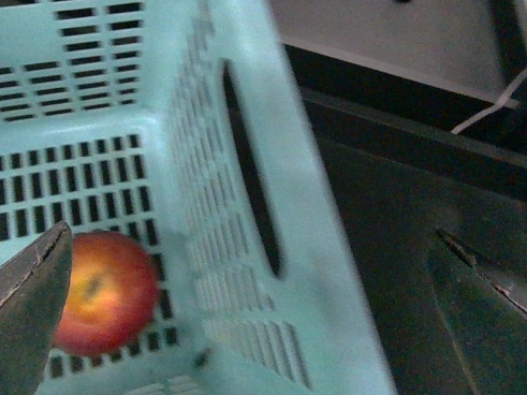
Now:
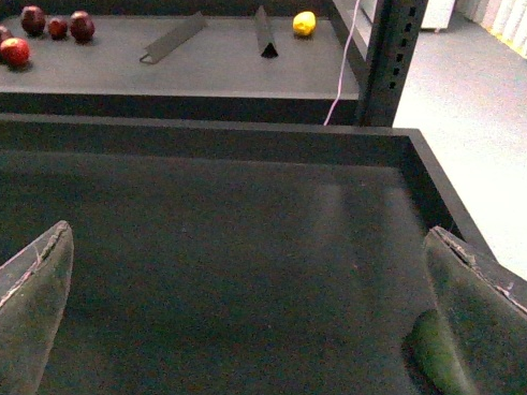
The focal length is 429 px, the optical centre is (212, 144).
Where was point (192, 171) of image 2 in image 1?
hidden
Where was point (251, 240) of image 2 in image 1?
[354, 266]
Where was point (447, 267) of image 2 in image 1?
on the gripper
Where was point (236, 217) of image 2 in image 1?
[340, 229]
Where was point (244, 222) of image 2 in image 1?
[348, 238]
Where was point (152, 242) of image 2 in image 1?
hidden
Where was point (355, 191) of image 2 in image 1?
[478, 226]
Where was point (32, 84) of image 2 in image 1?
out of view
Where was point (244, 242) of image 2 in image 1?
hidden
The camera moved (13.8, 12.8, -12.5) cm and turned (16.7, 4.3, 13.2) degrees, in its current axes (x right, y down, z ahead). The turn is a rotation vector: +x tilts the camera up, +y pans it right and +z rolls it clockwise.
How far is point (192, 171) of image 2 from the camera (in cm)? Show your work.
Match in image 1: hidden, so can't triangulate
Depth by eye ≈ 77.2 cm
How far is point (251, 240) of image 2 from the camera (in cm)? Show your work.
Match in image 1: (354, 266)
Lens distortion: small
With the camera's turn undone = (354, 266) rotated by (-16.7, -4.3, -13.2) degrees = (376, 373)
Shift in y = 373 − 240 = 133 px
Pixels from centre = 373 − 144 = 229 px
Depth = (focal length × move down − pixels from centre × move ahead) ÷ shift = (429 × 12.8 − 229 × (-12.5)) ÷ 133 = (5491.2 − (-2862.5)) ÷ 133 = 8353.7 ÷ 133 = 62.8 cm
